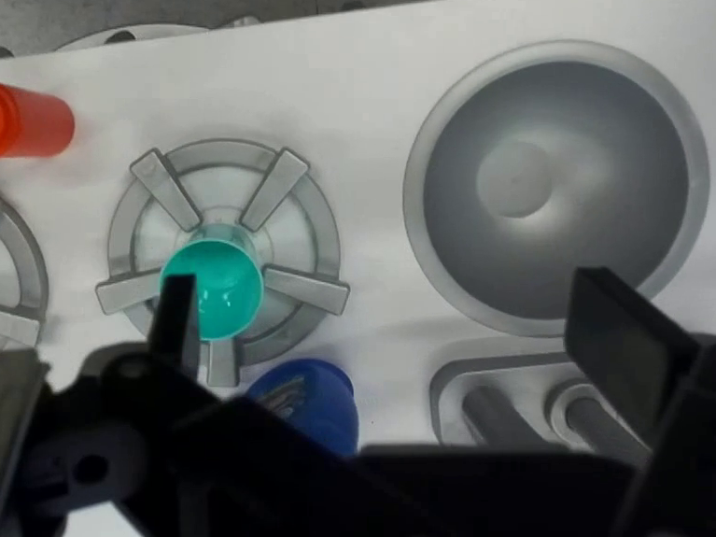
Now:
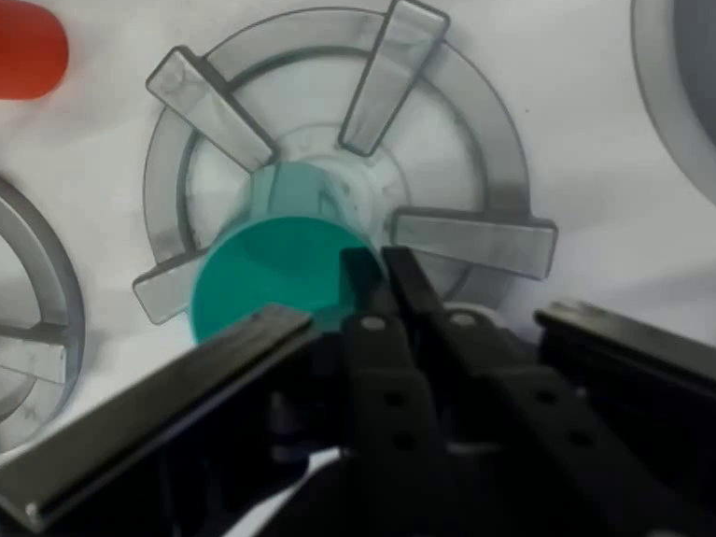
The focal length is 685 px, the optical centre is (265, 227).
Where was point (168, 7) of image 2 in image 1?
[145, 118]
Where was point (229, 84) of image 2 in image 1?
[177, 173]
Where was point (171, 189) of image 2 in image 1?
[129, 230]
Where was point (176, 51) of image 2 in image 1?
[152, 152]
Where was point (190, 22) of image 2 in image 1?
[158, 130]
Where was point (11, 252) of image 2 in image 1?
[7, 255]
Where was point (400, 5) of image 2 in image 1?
[285, 153]
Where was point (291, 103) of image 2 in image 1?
[213, 191]
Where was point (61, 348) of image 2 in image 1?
[36, 323]
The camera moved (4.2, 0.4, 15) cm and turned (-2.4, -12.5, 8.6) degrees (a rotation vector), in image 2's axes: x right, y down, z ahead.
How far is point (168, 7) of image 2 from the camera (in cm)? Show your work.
Match in image 1: (145, 118)
Lens distortion: small
Without the rotation = (145, 118) rotated by (2.4, 12.5, -8.6) degrees = (278, 98)
Disparity in x = 278 - 168 = 110 px
Pixels from centre = 278 - 265 = 13 px
Depth = (focal length × move right - pixels from centre × move ahead) / disparity = (685 × 4.2 - 13 × 15) / 110 = (2877 - 195) / 110 = 2682 / 110 = 24.4 cm
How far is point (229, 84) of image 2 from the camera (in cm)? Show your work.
Match in image 1: (177, 173)
Lens distortion: small
Without the rotation = (177, 173) rotated by (2.4, 12.5, -8.6) degrees = (317, 147)
Disparity in x = 317 - 229 = 88 px
Pixels from centre = 317 - 265 = 52 px
Depth = (focal length × move right - pixels from centre × move ahead) / disparity = (685 × 4.2 - 52 × 15) / 88 = (2877 - 780) / 88 = 2097 / 88 = 23.8 cm
